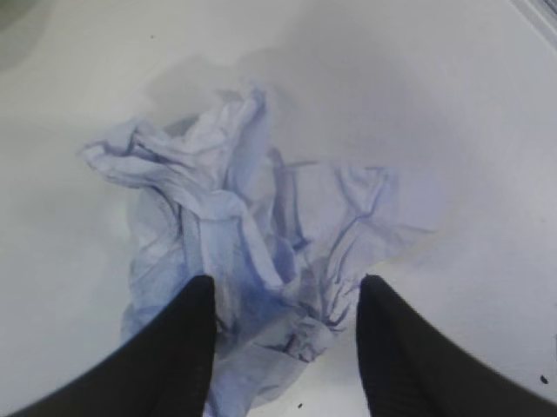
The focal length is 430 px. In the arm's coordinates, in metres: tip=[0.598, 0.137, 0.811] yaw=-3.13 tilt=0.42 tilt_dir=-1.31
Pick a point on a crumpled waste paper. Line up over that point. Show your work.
Crumpled waste paper: at (253, 218)
Going straight down, the gripper lands at: (288, 302)
Offset right in the picture ≈ -0.011 m
Offset up in the picture ≈ 0.025 m
Picture right, in the arm's axes = (cos(yaw), sin(yaw)) = (cos(-3.13), sin(-3.13)) = (-1.000, -0.012)
Picture up, in the arm's axes = (-sin(yaw), cos(yaw)) = (0.012, -1.000)
Move = offset right × picture right + offset up × picture up = -0.011 × (-1.000, -0.012) + 0.025 × (0.012, -1.000) = (0.011, -0.025) m
Target = tip + move = (0.598, 0.137) + (0.011, -0.025) = (0.609, 0.112) m
Distance to move = √(0.011² + (-0.025)²) = 0.027 m
Already lined up (within 0.02 m)? 0.027 ≥ 0.02, so no
